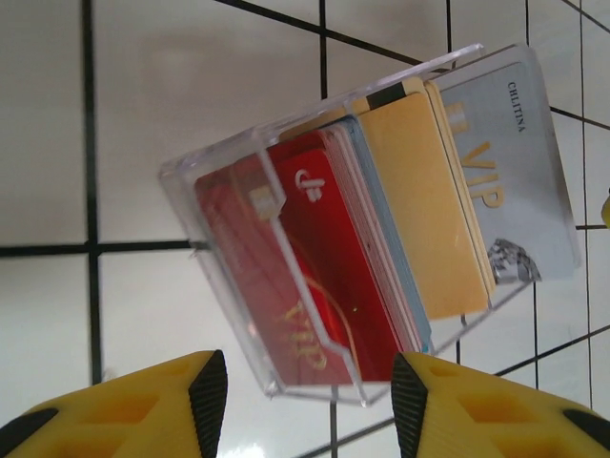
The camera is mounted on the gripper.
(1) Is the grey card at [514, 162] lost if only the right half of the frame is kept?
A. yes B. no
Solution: B
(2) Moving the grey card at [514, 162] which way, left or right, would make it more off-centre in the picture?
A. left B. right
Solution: B
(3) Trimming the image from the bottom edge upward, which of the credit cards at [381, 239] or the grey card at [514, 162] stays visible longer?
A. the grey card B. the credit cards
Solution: A
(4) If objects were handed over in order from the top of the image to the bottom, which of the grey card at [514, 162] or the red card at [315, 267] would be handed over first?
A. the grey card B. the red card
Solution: A
